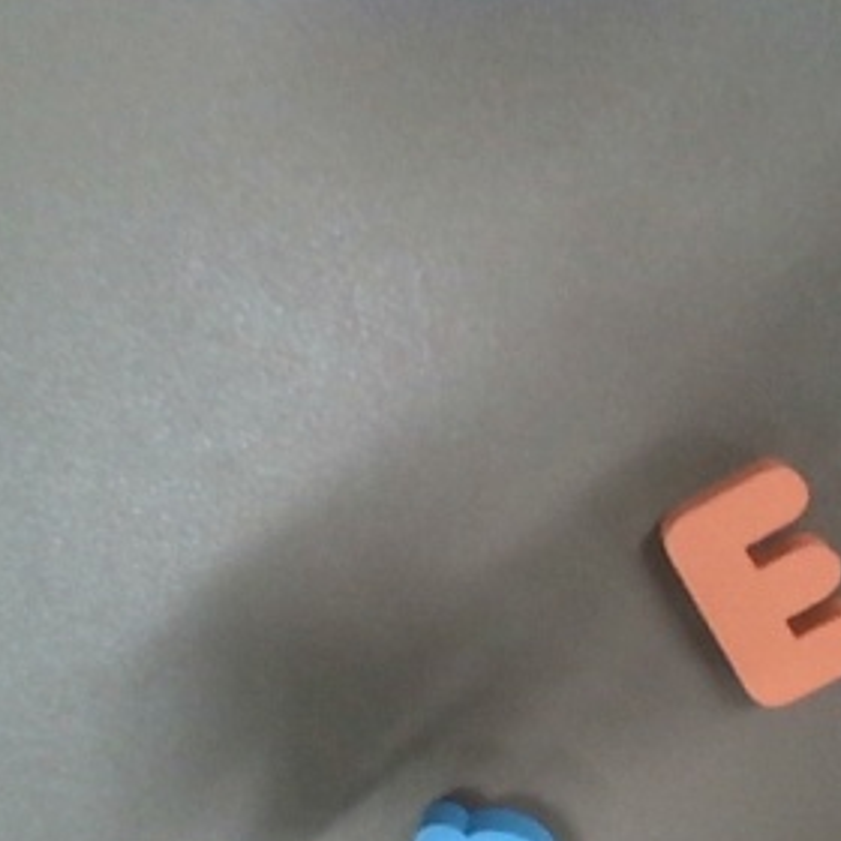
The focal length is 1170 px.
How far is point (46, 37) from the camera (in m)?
0.149
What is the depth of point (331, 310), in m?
0.158
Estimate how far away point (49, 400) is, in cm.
16.1
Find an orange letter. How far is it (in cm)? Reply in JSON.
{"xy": [764, 584], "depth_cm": 15.9}
